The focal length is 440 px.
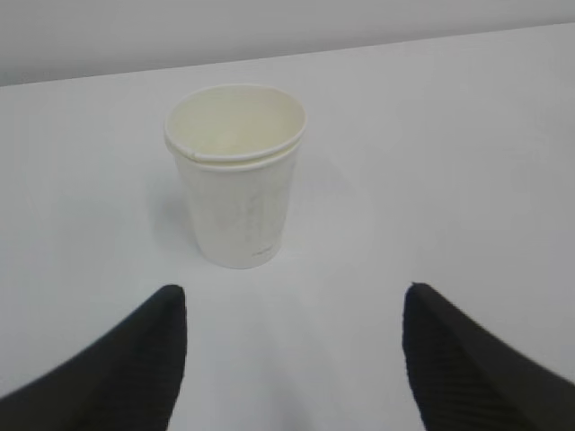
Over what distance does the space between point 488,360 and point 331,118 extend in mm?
335

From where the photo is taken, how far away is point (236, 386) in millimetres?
207

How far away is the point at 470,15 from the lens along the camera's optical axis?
0.577 m

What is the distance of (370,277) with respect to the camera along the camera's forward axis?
260 mm

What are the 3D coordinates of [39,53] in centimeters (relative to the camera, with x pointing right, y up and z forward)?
(-23.7, 14.1, 42.6)

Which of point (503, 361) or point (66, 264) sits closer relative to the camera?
point (503, 361)

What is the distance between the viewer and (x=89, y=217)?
0.287m

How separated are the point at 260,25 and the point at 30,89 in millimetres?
237

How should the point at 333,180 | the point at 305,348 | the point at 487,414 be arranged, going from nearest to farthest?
1. the point at 487,414
2. the point at 305,348
3. the point at 333,180

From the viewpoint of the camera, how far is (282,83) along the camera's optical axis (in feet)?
1.456

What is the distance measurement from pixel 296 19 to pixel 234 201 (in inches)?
13.55

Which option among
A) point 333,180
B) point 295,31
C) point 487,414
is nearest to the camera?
point 487,414

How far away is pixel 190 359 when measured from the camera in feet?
0.709

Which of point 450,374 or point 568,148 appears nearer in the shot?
point 450,374

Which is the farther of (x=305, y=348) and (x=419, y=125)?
(x=419, y=125)

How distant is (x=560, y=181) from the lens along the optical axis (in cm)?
34.1

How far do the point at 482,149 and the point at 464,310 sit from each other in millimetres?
174

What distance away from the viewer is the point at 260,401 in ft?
0.663

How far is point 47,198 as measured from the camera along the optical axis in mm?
298

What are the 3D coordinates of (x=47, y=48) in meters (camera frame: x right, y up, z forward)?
(-0.229, 0.146, 0.425)

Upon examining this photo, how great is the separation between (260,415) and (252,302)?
0.200 feet

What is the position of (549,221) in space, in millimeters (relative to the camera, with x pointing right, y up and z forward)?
(180, -14, 306)

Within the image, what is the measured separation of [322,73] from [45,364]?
1.195 feet
